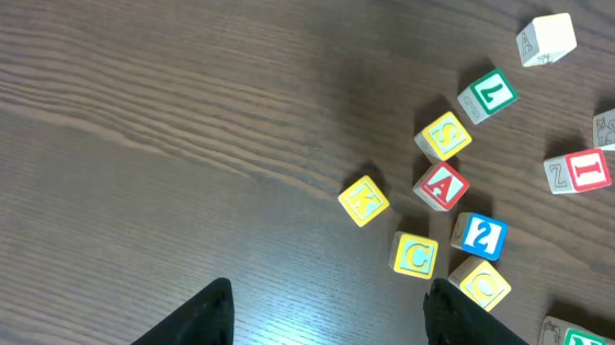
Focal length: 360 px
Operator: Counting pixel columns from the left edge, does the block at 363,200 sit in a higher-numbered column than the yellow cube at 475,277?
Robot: no
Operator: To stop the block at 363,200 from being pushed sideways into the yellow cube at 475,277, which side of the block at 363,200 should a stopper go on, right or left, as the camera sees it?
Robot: right
